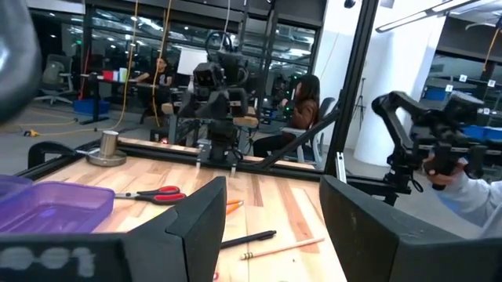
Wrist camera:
1. Would the gripper have to move left or right to meet the pencil at (249, 254)?
The pencil at (249, 254)? left.
2. How far in front of the end effector tip, along its axis, is the black pen?
28.6 centimetres along the approach axis.
3. What is the forward (approach-axis) distance from the jaw tips to the pencil at (249, 254)?
Roughly 22.9 centimetres.
